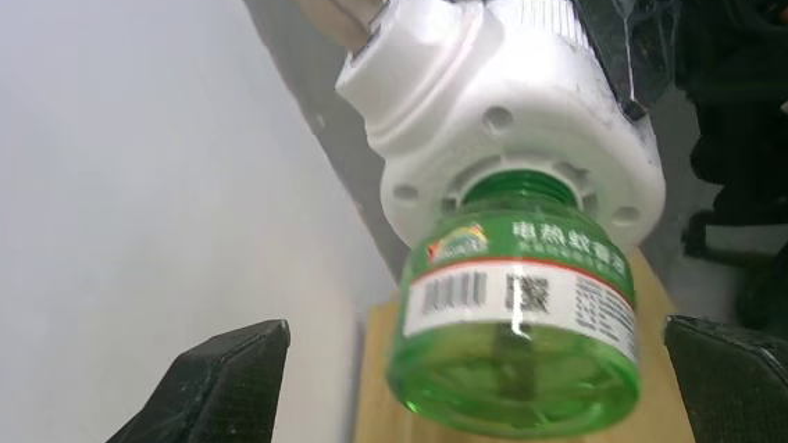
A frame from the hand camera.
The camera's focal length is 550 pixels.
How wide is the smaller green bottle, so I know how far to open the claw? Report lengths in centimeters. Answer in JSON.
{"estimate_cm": 4.0}
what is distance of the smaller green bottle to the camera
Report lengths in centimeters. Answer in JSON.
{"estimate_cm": 8.5}
